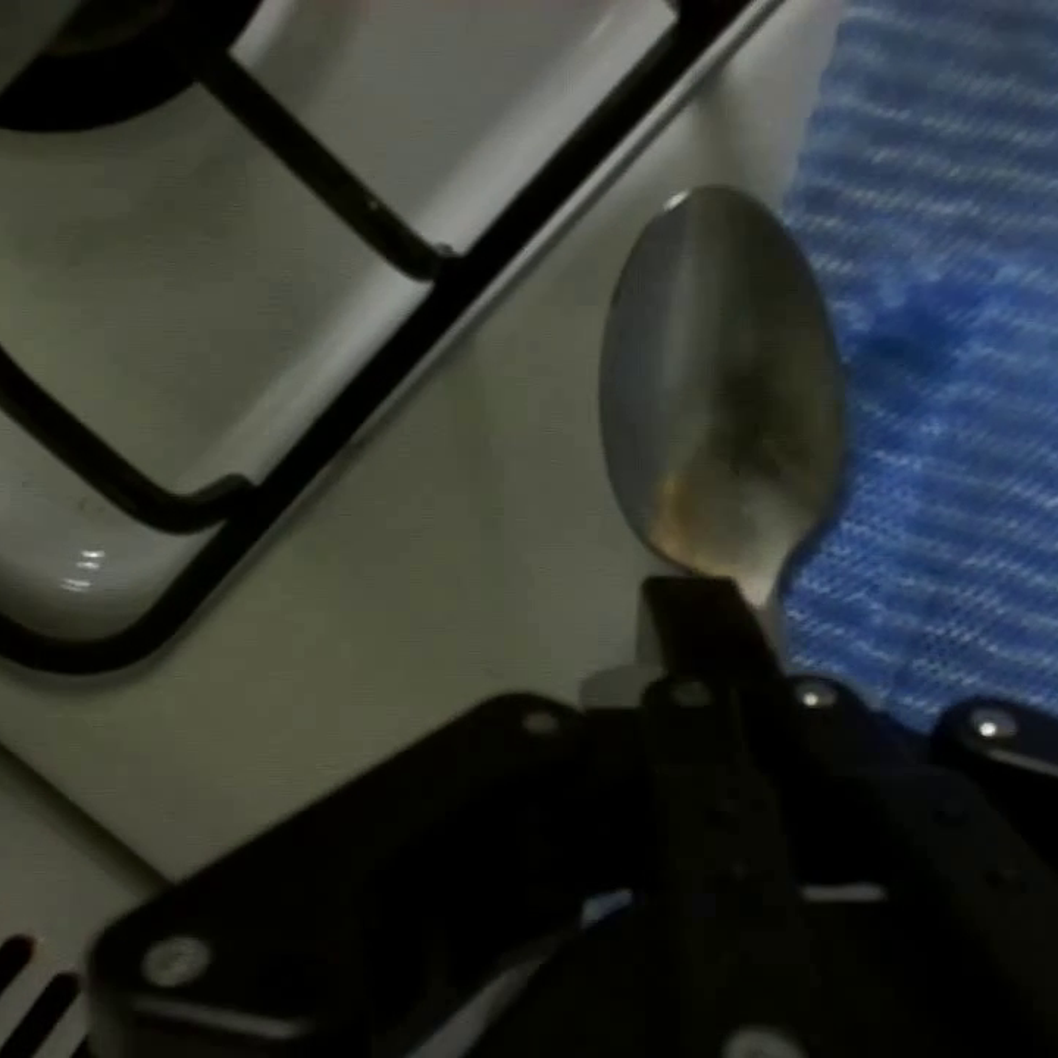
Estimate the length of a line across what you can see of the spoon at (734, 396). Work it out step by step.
True size ≈ 3.9 cm
Endpoints: (598, 396), (845, 396)
Apparent size = 845 − 598 = 247 px
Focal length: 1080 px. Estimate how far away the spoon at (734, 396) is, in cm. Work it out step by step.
Distance from the camera = focal length × true size / apparent size = 1080 × 3.9 / 247 = 17.1 cm
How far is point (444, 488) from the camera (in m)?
0.195
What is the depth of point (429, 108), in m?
0.198
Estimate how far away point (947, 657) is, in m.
0.175
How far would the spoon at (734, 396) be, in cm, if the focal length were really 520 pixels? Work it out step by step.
Distance from the camera = focal length × true size / apparent size = 520 × 3.9 / 247 = 8.2 cm
